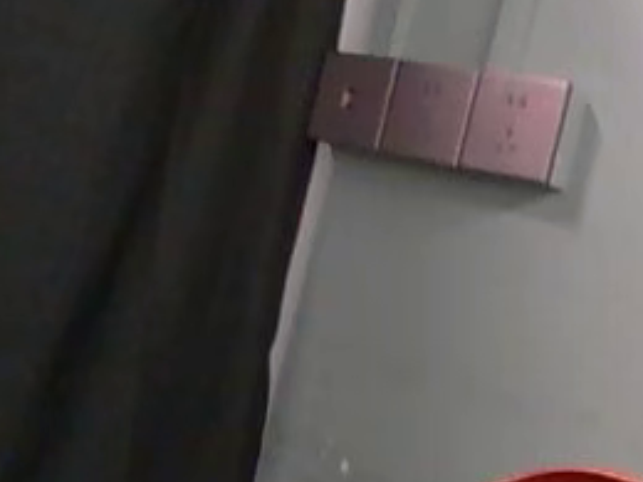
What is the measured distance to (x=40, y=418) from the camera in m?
0.88

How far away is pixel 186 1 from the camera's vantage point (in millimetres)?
874

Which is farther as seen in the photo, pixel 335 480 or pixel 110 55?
pixel 335 480

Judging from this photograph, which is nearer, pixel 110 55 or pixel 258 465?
pixel 110 55

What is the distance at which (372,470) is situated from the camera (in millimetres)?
881

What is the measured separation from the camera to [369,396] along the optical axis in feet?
2.93

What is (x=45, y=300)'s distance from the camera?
2.829ft

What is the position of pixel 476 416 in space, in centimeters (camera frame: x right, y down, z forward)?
(13.2, 15.0, 82.5)

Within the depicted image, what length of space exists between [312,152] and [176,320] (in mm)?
198

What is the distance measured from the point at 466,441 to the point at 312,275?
0.23 metres

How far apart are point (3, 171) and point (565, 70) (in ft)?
1.53

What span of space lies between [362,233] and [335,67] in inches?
6.13

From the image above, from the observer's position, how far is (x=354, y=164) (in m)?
0.93

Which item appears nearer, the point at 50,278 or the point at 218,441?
the point at 50,278

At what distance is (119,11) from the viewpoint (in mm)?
847

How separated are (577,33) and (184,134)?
35.6 centimetres

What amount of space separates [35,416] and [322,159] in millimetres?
336

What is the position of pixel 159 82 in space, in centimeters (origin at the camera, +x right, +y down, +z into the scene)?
(-13.6, -13.7, 87.3)

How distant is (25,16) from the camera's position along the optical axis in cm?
81.5

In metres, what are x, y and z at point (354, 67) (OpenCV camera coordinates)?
(0.032, -0.158, 0.896)

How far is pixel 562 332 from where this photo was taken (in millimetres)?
785
